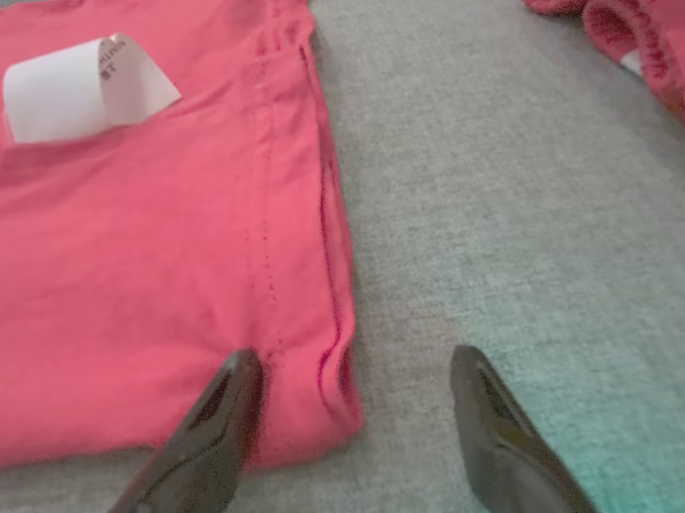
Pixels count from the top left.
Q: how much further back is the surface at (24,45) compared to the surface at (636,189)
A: 3.2 inches
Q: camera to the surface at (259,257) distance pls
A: 4.3 inches
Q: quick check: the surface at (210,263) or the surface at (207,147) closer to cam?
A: the surface at (210,263)
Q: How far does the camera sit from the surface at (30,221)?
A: 5.0 inches
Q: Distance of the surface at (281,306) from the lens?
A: 4.0 inches
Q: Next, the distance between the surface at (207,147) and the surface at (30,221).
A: 1.9 inches
